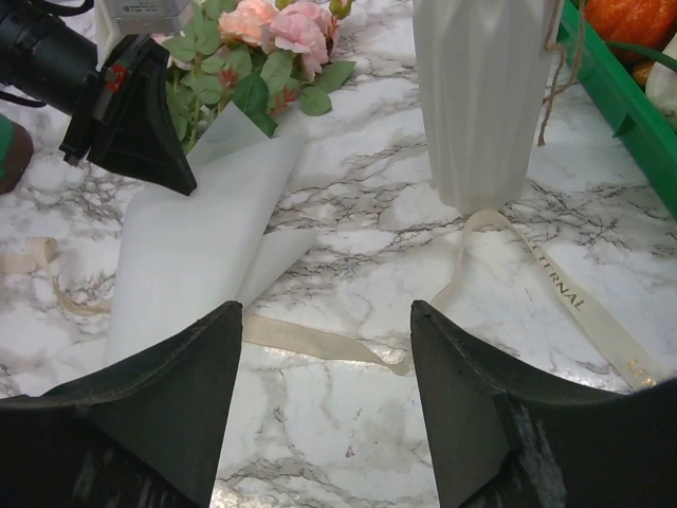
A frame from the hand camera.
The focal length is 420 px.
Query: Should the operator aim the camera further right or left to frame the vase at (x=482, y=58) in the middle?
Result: Right
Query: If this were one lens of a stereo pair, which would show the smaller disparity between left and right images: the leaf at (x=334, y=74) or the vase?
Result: The leaf
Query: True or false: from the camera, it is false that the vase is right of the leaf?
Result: False
